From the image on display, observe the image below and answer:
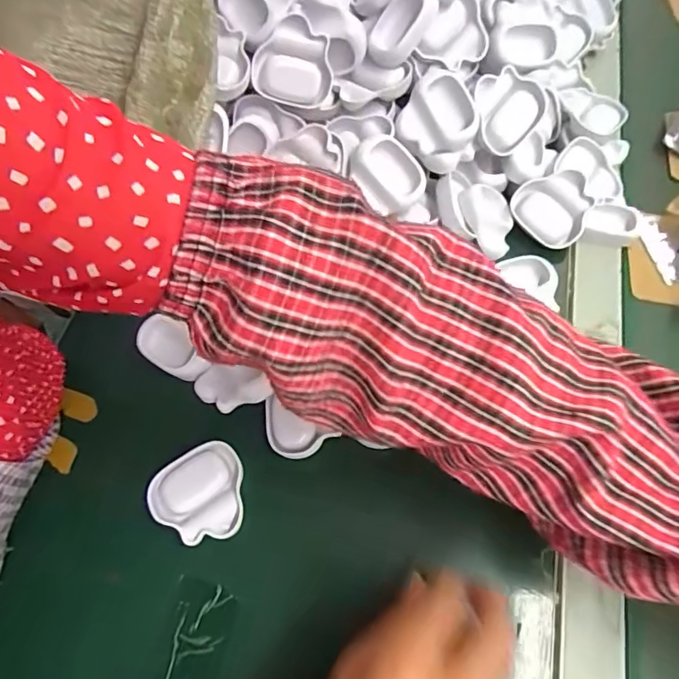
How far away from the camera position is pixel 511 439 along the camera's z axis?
213mm

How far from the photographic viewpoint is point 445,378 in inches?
8.57

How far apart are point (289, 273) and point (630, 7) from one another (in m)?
0.711

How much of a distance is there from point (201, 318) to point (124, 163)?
2.37 inches

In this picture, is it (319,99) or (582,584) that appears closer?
(582,584)

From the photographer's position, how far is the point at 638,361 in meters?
0.259

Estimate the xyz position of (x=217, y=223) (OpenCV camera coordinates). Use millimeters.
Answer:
(-44, -42, 179)

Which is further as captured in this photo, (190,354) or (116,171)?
(190,354)

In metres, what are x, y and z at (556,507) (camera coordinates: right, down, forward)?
(0.101, 0.078, 0.231)

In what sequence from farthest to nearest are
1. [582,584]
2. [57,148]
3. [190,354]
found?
[190,354] → [582,584] → [57,148]

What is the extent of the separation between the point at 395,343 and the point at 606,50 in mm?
524

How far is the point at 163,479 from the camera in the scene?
1.133 ft

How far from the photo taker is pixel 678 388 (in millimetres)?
243

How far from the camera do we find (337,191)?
189 millimetres

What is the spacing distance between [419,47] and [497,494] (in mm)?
349

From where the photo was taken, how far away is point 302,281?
17.9 centimetres

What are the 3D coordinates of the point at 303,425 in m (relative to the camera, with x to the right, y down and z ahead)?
(-0.025, 0.061, 0.351)

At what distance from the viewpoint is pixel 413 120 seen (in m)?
0.404

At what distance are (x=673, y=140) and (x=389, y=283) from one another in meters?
0.432

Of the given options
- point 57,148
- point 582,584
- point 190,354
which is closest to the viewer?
point 57,148

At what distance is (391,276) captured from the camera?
194 millimetres

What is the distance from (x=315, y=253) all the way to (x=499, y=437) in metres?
0.111
